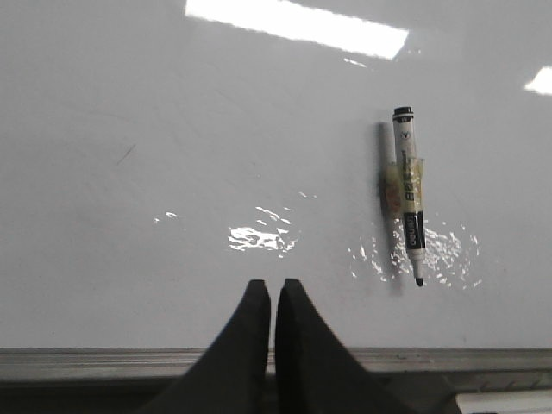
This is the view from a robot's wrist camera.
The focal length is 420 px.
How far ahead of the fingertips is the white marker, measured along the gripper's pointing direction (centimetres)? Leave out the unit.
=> 19.9
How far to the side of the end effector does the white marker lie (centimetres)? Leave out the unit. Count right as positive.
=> 10.0
